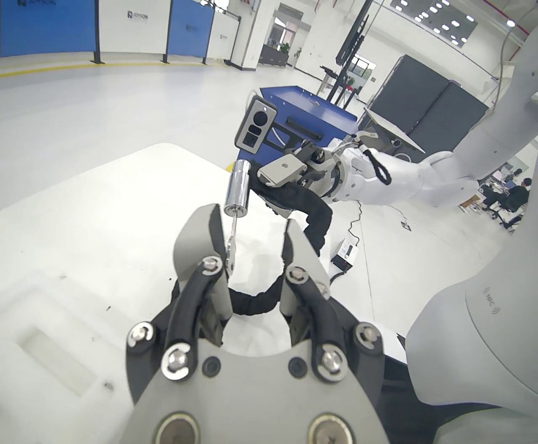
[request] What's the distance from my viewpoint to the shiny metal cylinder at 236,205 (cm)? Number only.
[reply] 14.5
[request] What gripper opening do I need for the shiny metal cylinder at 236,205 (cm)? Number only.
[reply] 1.6
